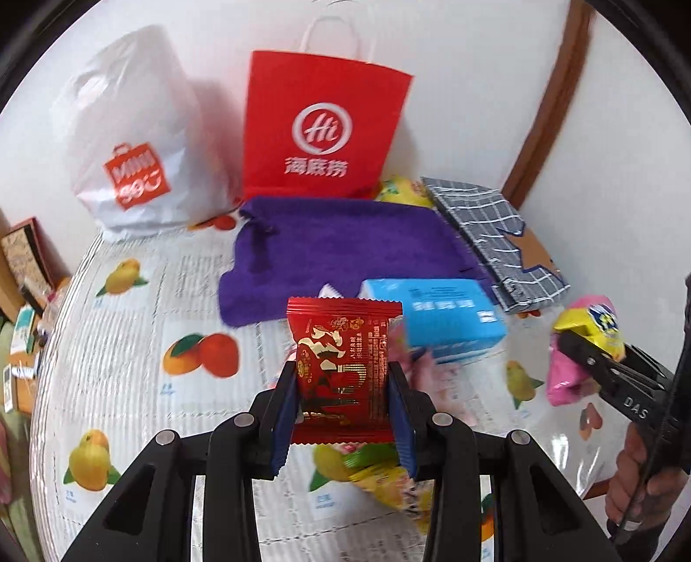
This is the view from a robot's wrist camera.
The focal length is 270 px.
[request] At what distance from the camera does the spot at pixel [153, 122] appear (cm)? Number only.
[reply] 22
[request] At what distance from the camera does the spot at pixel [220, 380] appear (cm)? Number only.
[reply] 22
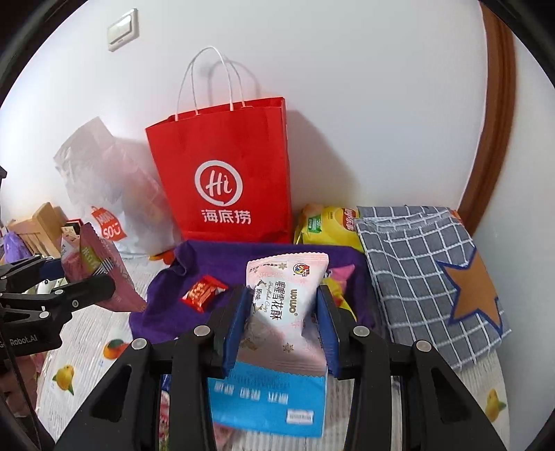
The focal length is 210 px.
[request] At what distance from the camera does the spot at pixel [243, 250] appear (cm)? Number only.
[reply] 39
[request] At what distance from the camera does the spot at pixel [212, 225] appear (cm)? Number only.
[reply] 39
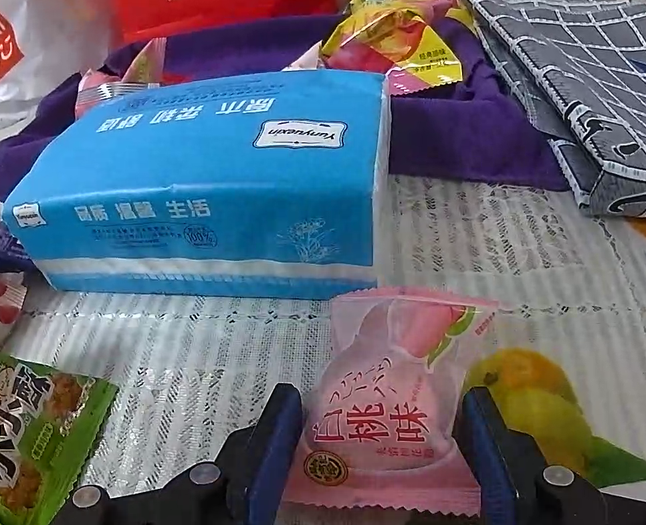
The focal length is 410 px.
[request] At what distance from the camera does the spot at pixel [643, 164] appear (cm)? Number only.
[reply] 14
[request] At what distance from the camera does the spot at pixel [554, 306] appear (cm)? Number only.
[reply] 14
